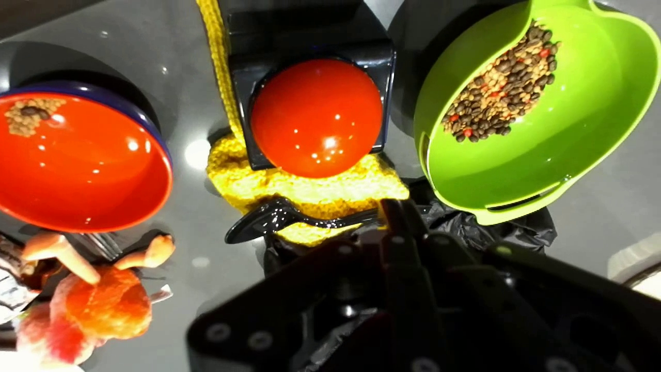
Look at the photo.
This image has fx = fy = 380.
Depth order question: does the spot at (94, 168) come after the spot at (370, 120) going away from the camera?
Yes.
Say which is more distant from the camera: the spot at (35, 330) or the spot at (189, 356).
The spot at (35, 330).
Measure how far the spot at (96, 261) and the spot at (335, 92) are from each other.
Approx. 0.363 m.
What distance is the spot at (335, 92) from the camera at?
Approx. 0.227 m.
How much more distant from the viewpoint is the spot at (96, 261) than the spot at (600, 102)?
Approx. 0.082 m.
Compute the norm of the vector from the spot at (94, 168) to the spot at (189, 356).
Approx. 0.324 m.
